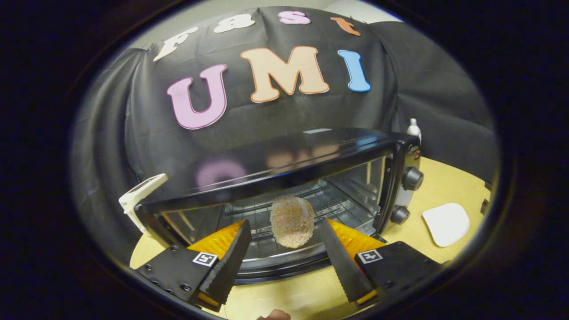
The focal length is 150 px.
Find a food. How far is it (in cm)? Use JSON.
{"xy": [291, 208], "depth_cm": 15.7}
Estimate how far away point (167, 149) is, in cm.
50.2
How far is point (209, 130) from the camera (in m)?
0.531
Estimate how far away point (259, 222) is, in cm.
26.7
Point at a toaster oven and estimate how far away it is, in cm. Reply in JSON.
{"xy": [307, 163], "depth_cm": 10.1}
